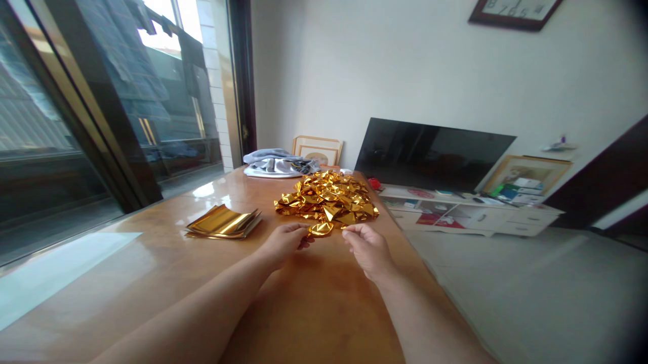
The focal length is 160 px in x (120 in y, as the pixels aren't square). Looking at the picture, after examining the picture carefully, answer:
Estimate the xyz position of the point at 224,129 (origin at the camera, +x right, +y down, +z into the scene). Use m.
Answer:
(-0.840, -0.629, 1.346)

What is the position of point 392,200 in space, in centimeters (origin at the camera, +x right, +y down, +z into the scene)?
(68.6, 19.0, 165.8)

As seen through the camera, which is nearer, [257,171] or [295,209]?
[295,209]

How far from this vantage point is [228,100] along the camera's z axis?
1.158 meters

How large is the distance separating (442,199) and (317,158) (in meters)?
1.333

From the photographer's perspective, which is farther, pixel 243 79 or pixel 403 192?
pixel 403 192

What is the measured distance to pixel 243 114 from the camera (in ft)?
4.018

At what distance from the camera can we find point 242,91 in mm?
1149

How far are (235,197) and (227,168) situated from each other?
405mm

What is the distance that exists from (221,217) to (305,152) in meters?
1.327

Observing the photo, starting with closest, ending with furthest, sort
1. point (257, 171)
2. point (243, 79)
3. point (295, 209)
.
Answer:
1. point (295, 209)
2. point (257, 171)
3. point (243, 79)

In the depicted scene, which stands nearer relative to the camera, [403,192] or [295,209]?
[295,209]

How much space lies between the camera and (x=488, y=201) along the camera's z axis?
165.6 cm

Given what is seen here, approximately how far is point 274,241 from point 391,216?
20.18 inches

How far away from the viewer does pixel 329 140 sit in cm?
162.4

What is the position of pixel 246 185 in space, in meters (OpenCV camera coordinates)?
(-0.762, -0.012, 1.565)

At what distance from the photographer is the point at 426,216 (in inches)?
74.44

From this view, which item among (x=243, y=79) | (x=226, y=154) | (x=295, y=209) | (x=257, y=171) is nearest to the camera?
(x=295, y=209)

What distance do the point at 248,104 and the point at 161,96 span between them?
1011mm

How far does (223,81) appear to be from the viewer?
1.112 metres

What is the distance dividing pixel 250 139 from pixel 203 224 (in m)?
1.207

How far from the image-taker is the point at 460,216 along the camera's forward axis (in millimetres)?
1776

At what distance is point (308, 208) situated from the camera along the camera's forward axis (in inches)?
20.79
